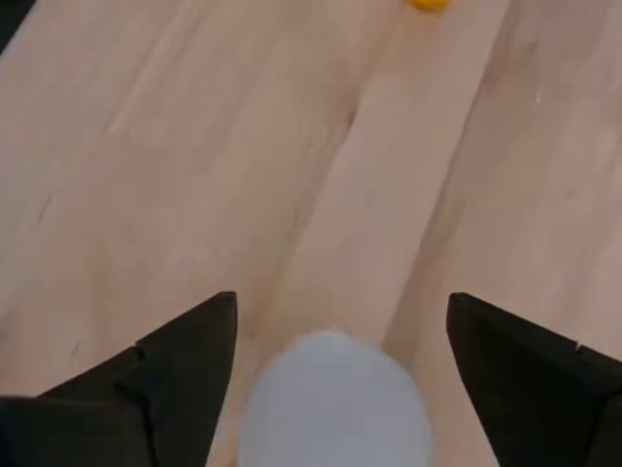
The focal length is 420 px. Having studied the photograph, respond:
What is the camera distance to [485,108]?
189mm

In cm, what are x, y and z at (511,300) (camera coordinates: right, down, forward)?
(8.2, 2.7, 17.2)

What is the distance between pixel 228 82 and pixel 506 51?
129 mm

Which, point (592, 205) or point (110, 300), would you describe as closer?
point (110, 300)

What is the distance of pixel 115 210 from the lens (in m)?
0.167

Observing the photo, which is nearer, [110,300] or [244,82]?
[110,300]

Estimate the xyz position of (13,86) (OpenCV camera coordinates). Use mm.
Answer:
(-124, -62, 175)

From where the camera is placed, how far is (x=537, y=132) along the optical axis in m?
0.189

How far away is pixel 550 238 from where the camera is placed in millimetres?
179

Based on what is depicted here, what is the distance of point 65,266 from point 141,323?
0.037 metres

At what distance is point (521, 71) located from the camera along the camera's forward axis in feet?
0.638

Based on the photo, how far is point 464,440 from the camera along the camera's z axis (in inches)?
6.29

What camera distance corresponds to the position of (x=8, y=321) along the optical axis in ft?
0.511

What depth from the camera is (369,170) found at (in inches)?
7.04

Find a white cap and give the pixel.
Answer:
(337, 395)

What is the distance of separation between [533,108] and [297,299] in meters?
0.137

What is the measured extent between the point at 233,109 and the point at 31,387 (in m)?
0.132
